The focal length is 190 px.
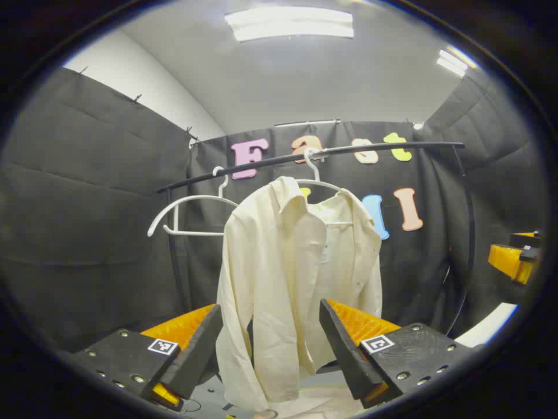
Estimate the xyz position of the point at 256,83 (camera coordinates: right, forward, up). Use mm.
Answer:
(-271, 1994, 1972)

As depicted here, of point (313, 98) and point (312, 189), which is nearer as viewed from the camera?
point (312, 189)

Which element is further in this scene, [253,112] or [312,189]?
[253,112]

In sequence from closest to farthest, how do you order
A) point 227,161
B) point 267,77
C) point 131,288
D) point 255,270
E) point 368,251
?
point 255,270 < point 368,251 < point 131,288 < point 227,161 < point 267,77

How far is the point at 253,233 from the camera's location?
0.303m

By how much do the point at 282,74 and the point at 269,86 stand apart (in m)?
0.284

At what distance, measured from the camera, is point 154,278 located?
768mm

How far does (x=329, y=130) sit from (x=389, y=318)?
147.2 cm

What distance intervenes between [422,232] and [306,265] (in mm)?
930

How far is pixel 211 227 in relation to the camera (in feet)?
3.669

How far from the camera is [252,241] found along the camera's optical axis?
30.1 centimetres

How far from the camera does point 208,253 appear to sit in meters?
1.089

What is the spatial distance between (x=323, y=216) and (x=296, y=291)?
0.219 meters

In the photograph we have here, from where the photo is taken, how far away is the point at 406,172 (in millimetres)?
963

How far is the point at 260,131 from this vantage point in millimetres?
1365

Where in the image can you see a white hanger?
[317, 180]

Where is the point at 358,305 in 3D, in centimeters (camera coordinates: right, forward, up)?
(21.5, 39.9, -28.6)

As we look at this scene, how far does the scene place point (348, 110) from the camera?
92.67 inches
